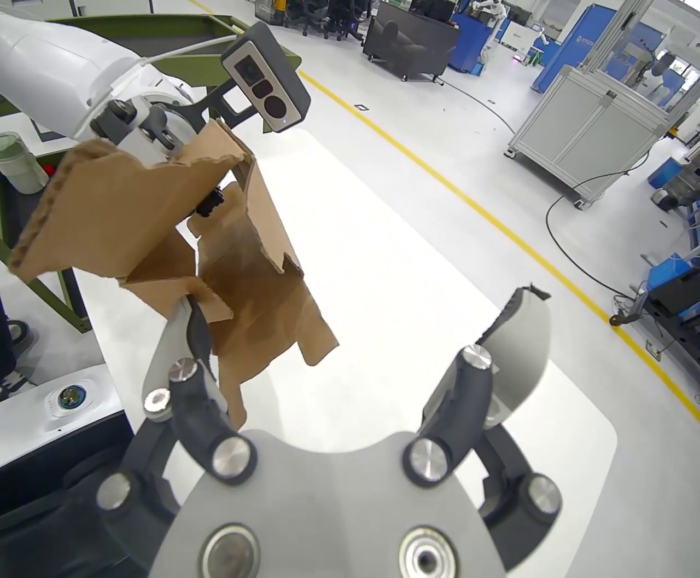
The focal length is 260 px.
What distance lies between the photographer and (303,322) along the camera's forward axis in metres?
0.147

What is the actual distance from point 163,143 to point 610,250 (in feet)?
10.153

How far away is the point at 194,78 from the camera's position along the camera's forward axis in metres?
0.500

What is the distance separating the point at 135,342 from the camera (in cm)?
35.8

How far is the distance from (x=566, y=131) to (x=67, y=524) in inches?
145.49

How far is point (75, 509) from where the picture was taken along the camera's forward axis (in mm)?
446

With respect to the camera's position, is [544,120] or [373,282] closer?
[373,282]

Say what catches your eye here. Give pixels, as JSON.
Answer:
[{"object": "carton", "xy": [219, 258]}]

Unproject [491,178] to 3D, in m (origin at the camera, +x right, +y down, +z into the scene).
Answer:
(1.381, -0.909, 2.228)

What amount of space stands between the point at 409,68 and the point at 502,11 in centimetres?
200.1

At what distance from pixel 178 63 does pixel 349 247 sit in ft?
1.536

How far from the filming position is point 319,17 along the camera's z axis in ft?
11.689

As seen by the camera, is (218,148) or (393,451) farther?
(218,148)

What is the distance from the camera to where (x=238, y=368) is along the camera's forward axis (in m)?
0.154

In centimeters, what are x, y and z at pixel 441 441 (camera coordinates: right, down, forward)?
(2.6, 3.9, 6.2)

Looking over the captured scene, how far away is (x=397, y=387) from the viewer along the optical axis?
0.396 meters

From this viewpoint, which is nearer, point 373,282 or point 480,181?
point 373,282

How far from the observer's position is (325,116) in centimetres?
221.8
